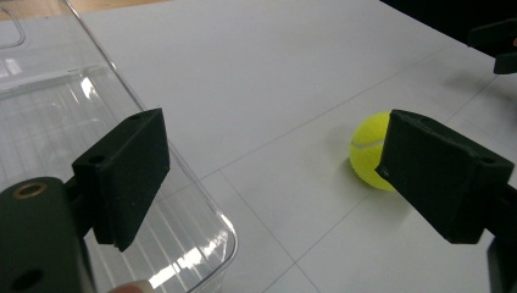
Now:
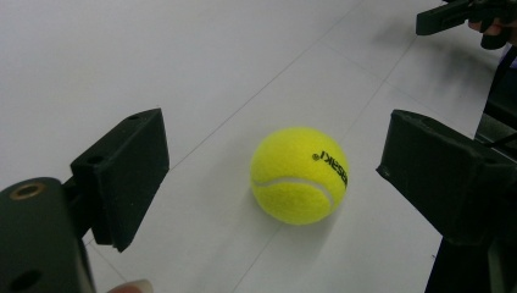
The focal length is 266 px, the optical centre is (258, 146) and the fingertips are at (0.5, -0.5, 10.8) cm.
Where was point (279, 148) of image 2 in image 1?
[375, 124]
